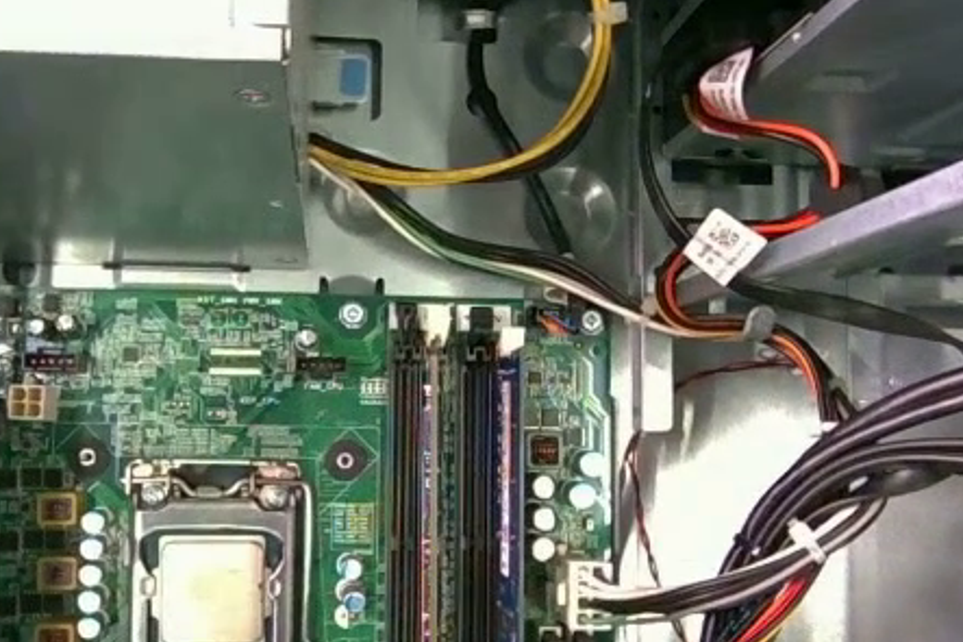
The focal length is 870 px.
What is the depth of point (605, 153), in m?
0.278
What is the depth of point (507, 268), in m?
0.259
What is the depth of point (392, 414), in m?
0.252
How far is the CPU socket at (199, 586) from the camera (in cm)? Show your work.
Physical size ≈ 4.7 cm
Endpoints: (131, 586), (296, 586)
Size in pixels = 296 − 131 = 165 px
Distance = focal length × physical size ÷ size in pixels = 870 × 4.7 ÷ 165 = 24.8 cm
